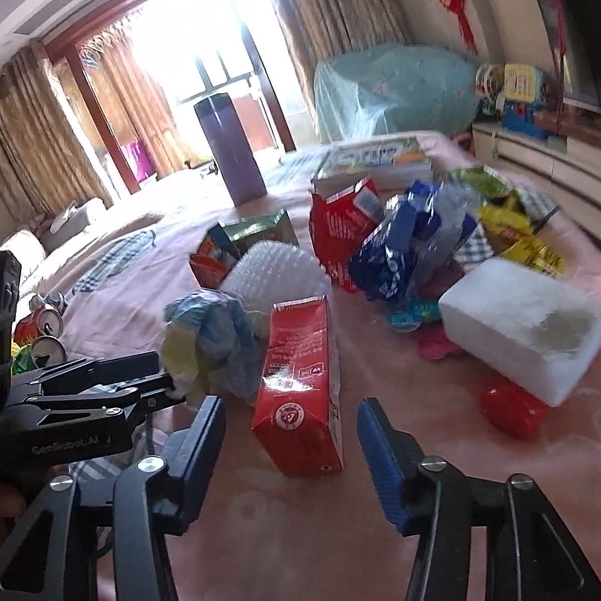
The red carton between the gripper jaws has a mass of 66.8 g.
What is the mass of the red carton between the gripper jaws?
The mass of the red carton is 66.8 g.
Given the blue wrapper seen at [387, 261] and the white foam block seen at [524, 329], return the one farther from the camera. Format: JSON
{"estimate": "blue wrapper"}
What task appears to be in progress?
Picking up or sorting discarded packaging
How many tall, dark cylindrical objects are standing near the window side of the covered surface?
There is one tall, dark cylindrical object.
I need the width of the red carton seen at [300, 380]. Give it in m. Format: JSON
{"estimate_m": 0.030}
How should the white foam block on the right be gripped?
It should be held gently by its opposite sides, as foam can dent or crumble under pressure.
